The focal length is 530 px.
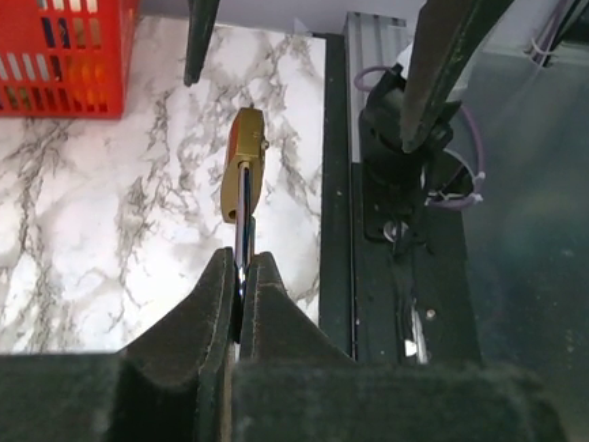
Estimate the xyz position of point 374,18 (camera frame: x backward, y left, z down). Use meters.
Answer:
(-0.818, -0.124, -0.314)

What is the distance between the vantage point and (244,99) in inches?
26.99

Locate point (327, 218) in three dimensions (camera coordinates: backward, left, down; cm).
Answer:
(-60.0, -3.6, -0.3)

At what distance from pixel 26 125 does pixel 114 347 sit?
30.4cm

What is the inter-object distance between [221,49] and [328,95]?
16.7 centimetres

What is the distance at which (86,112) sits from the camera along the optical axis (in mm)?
613

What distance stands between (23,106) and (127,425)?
0.65m

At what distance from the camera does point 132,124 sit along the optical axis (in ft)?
2.09

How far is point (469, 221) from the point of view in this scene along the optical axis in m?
0.62

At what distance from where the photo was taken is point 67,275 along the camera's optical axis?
517mm

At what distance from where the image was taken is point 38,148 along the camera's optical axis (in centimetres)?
59.7

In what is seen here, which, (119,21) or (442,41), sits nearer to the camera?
(442,41)

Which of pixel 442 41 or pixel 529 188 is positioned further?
pixel 529 188

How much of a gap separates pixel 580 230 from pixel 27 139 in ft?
2.15

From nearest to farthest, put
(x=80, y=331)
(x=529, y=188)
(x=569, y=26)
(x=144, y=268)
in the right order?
(x=80, y=331), (x=144, y=268), (x=529, y=188), (x=569, y=26)

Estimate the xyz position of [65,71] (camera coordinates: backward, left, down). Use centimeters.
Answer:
(-55.2, 24.5, -16.1)

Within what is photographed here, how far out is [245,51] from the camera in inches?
29.16

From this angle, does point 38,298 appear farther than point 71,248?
No

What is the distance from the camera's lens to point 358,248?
1.912ft

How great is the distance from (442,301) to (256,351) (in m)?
0.51

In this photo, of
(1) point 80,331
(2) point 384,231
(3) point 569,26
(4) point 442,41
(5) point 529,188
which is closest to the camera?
(4) point 442,41

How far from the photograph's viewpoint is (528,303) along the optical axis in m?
0.57

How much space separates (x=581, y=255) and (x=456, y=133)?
0.683ft
